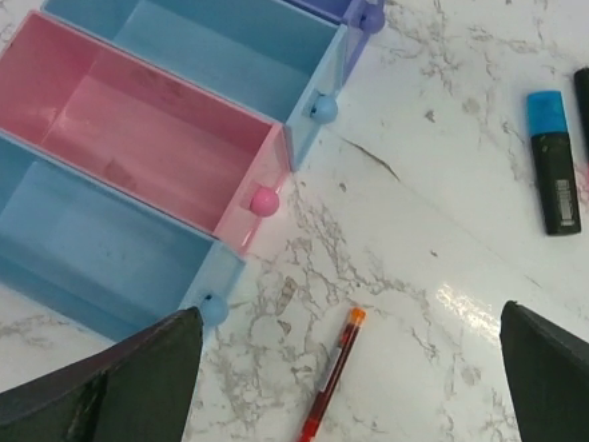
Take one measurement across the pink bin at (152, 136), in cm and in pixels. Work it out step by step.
Actual size: about 18.1 cm
Opposite edges: (1, 56), (278, 198)
Size in pixels = sqrt((278 - 1)^2 + (198 - 56)^2) = 311 px
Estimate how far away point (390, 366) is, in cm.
34.7
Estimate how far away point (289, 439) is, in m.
0.335
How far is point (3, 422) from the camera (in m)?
0.072
